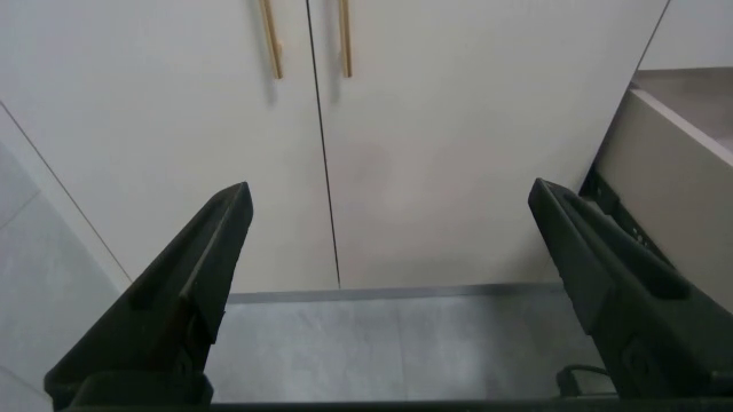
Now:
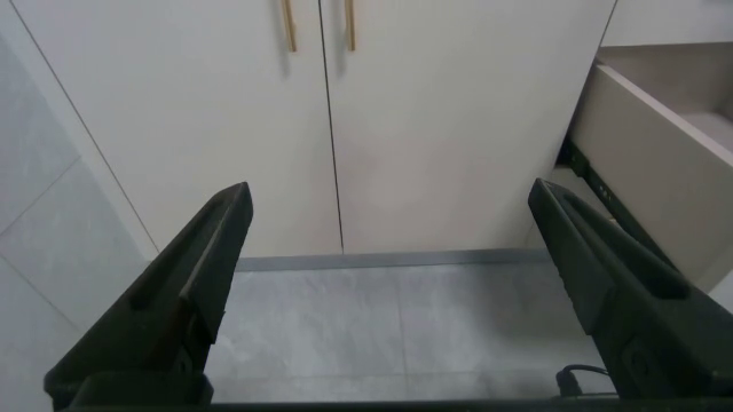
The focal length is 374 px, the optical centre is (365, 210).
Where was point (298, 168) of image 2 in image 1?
[288, 202]
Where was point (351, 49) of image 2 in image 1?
[347, 76]
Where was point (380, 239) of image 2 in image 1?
[381, 274]
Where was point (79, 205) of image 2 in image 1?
[38, 247]
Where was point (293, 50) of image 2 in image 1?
[279, 76]
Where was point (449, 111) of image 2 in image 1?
[460, 140]
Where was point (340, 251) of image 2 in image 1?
[336, 285]
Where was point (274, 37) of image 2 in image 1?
[256, 59]
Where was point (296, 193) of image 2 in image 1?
[286, 228]
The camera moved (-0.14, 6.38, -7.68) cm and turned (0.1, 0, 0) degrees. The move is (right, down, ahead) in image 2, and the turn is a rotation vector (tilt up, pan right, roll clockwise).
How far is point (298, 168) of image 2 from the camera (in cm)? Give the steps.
Same point in image 1: (288, 202)
Lens distortion: small
With the camera's turn undone = (288, 202) rotated by (-0.1, 0, 0) degrees = (288, 203)
Parallax in y = 203 - 168 = 35 px
Pixels from centre = 203 - 210 = -7 px
Depth = (focal length × move down - pixels from centre × move ahead) / parallax = (374 × 6.38 - (-7) × (-7.68)) / 35 = (2386.12 - 53.76) / 35 = 2332.36 / 35 = 66.6 cm
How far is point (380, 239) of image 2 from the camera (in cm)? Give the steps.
Same point in image 1: (381, 274)
Lens distortion: small
With the camera's turn undone = (381, 274) rotated by (-0.1, 0, 0) degrees = (381, 275)
Parallax in y = 275 - 239 = 36 px
Pixels from centre = 275 - 210 = 65 px
Depth = (focal length × move down - pixels from centre × move ahead) / parallax = (374 × 6.38 - 65 × (-7.68)) / 36 = (2386.12 - (-499.2)) / 36 = 2885.32 / 36 = 80.1 cm
